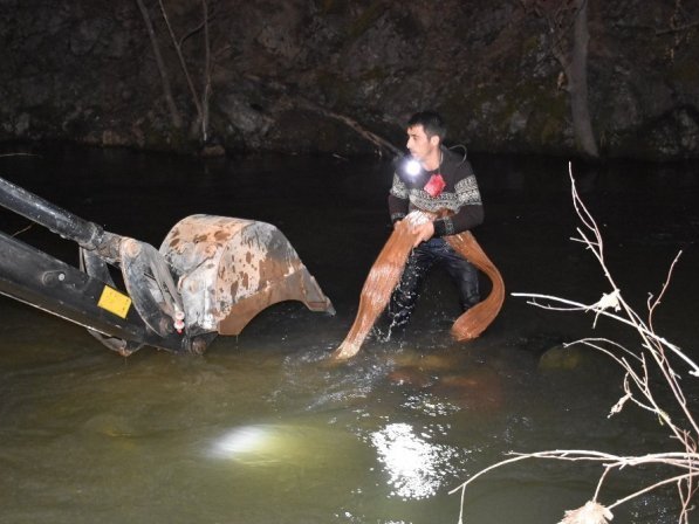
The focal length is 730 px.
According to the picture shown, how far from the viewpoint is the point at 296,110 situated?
19509mm

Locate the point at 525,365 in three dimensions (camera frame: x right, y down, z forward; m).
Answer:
(1.43, 0.85, 6.01)

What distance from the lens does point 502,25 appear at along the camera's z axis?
19281mm

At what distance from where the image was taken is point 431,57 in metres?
19.7

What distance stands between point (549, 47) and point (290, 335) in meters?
13.4

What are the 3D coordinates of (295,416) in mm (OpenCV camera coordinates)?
(-377, 1086, 5119)

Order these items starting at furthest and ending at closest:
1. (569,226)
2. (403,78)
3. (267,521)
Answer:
1. (403,78)
2. (569,226)
3. (267,521)

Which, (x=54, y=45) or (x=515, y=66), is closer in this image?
(x=515, y=66)

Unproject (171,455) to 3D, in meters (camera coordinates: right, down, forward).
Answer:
(-1.13, 1.23, 4.64)

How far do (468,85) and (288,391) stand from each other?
14635mm

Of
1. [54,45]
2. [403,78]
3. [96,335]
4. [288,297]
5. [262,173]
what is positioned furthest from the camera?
[54,45]

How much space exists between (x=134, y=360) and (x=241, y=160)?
39.3 ft

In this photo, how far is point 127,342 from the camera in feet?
17.1

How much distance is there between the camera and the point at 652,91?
16.8m

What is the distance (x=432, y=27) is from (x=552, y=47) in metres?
5.13

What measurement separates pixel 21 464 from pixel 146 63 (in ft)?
64.1

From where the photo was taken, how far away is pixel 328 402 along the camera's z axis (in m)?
5.34

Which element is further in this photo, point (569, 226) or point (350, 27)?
point (350, 27)

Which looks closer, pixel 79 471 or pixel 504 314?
pixel 79 471

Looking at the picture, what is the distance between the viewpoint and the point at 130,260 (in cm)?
467

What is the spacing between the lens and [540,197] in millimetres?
12413

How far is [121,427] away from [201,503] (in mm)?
1108

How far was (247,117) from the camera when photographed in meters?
19.2
